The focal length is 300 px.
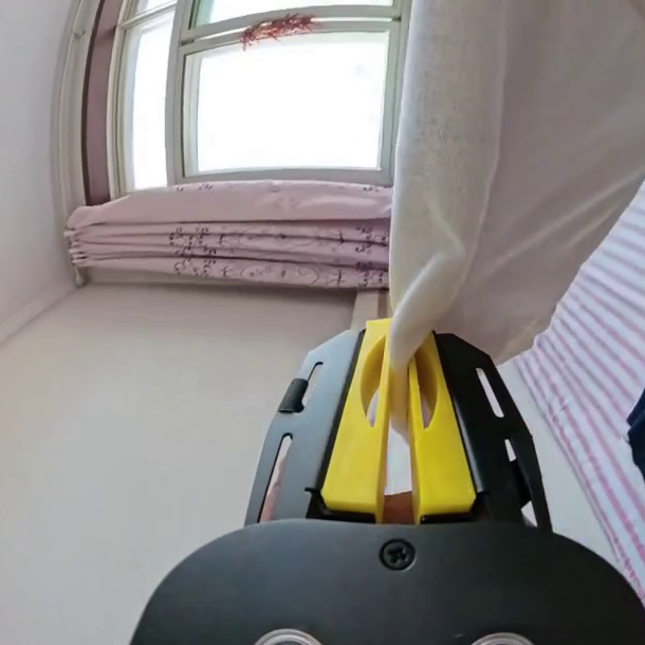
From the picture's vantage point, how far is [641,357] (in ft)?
1.138

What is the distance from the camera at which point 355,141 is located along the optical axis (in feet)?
6.079

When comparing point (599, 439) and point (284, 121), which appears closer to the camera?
point (599, 439)

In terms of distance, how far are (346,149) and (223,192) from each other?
888 millimetres

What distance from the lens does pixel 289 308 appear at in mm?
1764

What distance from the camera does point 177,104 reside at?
72.36 inches

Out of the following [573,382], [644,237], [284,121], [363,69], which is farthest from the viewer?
[284,121]

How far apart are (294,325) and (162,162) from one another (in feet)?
6.219

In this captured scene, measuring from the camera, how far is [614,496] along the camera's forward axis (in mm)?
316

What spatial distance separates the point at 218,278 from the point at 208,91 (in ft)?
4.905

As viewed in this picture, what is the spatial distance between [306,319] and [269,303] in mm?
325

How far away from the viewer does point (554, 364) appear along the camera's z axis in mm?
655

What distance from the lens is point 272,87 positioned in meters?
1.795

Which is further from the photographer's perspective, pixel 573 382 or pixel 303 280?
pixel 303 280

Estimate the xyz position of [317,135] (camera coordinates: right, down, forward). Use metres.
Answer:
(-0.088, -1.319, 1.904)

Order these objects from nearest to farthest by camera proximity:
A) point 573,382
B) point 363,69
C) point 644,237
point 644,237, point 573,382, point 363,69

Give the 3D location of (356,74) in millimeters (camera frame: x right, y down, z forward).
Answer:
(140, -1690, 1623)

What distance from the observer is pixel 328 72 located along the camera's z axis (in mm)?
1661

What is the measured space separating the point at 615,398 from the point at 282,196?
5.736 feet

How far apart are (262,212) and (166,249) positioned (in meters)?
0.794

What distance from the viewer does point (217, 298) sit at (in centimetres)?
196.6

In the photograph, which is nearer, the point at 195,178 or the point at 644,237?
the point at 644,237

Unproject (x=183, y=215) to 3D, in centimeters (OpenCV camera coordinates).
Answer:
(-93.2, -68.3, 181.0)
